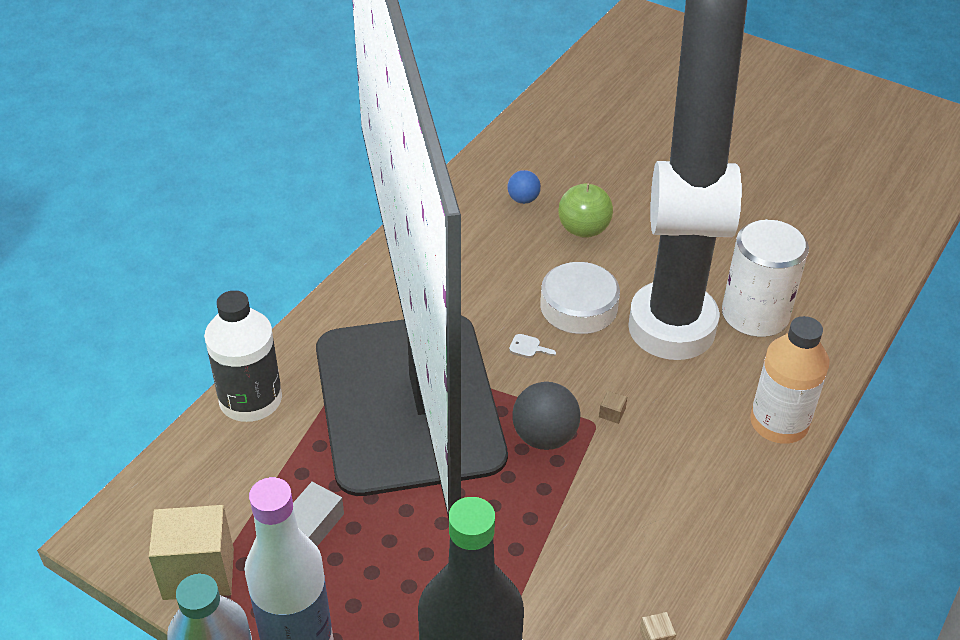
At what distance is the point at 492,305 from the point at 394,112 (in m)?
0.43

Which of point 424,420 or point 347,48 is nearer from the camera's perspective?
point 424,420

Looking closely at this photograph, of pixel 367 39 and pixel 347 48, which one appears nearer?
pixel 367 39

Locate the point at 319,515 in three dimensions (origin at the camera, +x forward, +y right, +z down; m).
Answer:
(1.125, -0.147, 0.179)

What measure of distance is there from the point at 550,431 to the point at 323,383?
248mm

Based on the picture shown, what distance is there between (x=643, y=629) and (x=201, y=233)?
6.190ft

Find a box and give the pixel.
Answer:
(191, 547)

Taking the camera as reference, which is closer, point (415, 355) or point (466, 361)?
point (415, 355)

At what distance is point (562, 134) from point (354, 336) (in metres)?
0.44

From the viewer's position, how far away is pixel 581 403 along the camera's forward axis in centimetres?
125.8

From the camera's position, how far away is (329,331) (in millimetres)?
1311

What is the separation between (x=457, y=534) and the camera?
0.79 meters

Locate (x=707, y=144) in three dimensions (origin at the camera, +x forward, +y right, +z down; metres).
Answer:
(1.146, 0.212, -0.164)

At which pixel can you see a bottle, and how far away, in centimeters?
(790, 383), 116.3 centimeters

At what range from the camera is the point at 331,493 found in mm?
1143

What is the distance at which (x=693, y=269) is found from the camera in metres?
1.23

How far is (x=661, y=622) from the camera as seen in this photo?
105.6cm

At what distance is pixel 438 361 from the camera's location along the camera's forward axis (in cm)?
88.7

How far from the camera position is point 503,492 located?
1.18m
